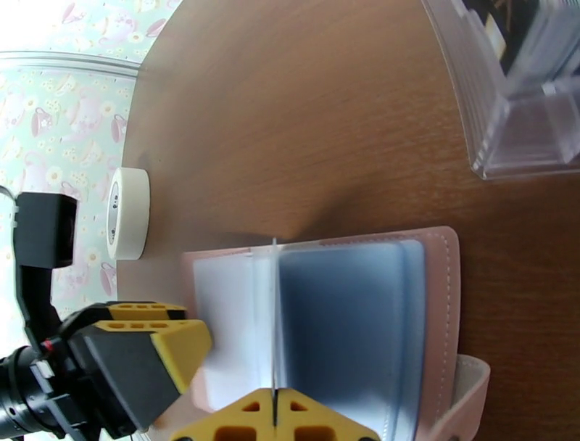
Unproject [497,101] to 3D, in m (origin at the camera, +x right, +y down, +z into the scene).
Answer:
(0.070, -0.046, 0.073)

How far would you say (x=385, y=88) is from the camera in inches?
4.20

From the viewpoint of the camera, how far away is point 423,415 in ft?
0.287

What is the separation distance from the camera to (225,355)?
160 mm

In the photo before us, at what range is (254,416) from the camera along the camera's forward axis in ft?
0.231

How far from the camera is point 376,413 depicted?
95 millimetres

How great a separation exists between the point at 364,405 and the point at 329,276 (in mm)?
51

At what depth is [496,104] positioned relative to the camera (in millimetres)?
73

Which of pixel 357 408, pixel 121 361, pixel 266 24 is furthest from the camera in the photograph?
pixel 266 24

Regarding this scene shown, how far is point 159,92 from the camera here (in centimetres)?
34.4

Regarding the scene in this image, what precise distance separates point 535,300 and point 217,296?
15.0cm

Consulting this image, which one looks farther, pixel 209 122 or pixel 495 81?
pixel 209 122

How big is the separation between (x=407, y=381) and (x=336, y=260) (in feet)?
0.170

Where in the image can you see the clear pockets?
[341, 312]

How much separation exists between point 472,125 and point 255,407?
0.111 m

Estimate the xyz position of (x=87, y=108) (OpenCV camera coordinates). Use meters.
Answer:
(-0.419, -0.281, 0.494)

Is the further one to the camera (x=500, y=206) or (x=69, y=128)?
(x=69, y=128)

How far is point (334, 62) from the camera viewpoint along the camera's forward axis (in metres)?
0.126
